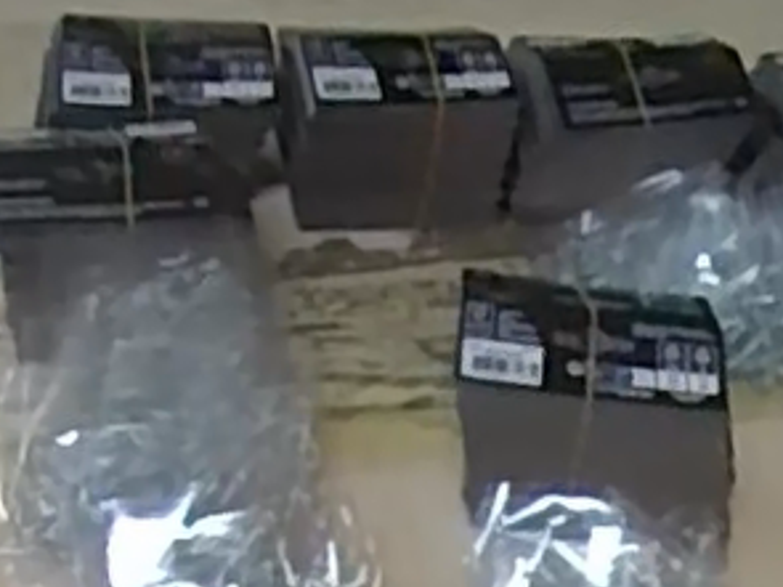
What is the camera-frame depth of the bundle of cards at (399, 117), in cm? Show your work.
Edge pixels: (279, 129), (515, 129)
Real size parallel to the image plane ~ 11.1 cm
Size in pixels = 515 - 279 = 236 px
Focal length ~ 1560 px
Depth = focal length * real size / size in pixels = 1560 * 11.1 / 236 = 73.4 cm
